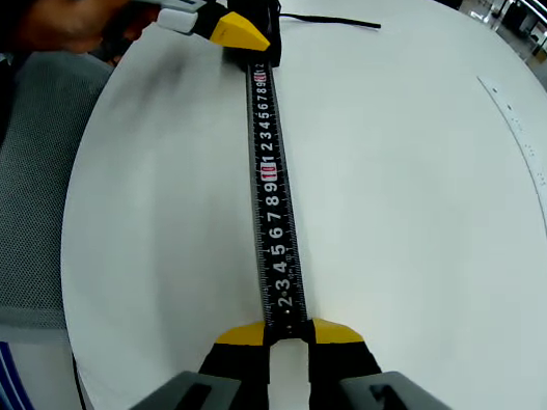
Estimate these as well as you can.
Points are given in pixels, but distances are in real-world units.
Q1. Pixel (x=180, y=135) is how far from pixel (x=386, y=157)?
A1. Roughly 173 mm

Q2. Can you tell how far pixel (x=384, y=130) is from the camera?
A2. Roughly 156 mm

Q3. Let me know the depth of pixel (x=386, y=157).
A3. Roughly 148 mm

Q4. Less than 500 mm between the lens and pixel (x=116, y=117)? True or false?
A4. True

